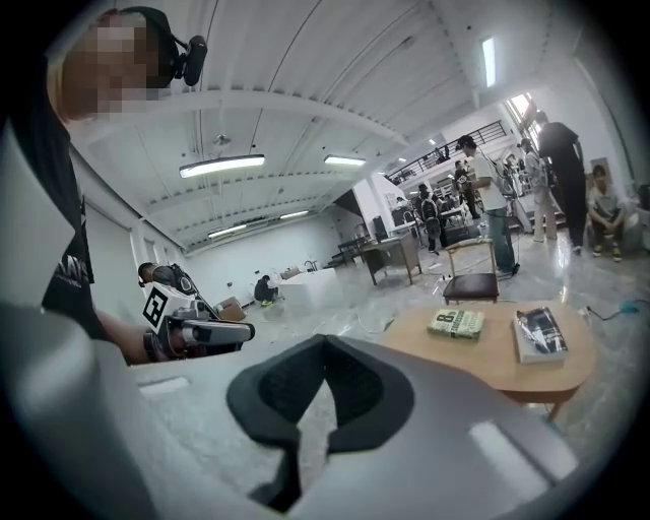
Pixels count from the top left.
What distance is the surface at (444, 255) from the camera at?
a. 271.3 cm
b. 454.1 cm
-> a.
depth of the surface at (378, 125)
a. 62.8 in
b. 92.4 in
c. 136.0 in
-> b.
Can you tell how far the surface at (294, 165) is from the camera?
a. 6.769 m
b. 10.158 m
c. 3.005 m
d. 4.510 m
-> c.
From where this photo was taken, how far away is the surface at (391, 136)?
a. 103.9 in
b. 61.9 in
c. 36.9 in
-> a.
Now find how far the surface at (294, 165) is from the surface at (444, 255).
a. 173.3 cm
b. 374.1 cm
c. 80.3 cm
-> b.
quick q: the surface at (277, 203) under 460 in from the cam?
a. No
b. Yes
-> b.
